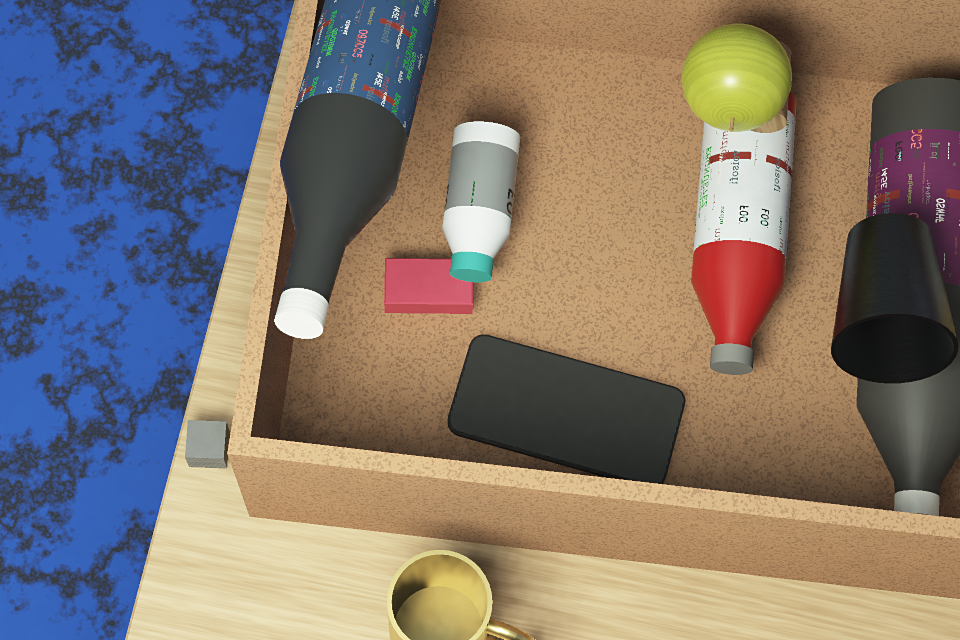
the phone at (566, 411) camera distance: 1.42m
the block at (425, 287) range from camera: 1.43m
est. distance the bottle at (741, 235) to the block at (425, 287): 0.23m
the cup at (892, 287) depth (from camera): 1.30m
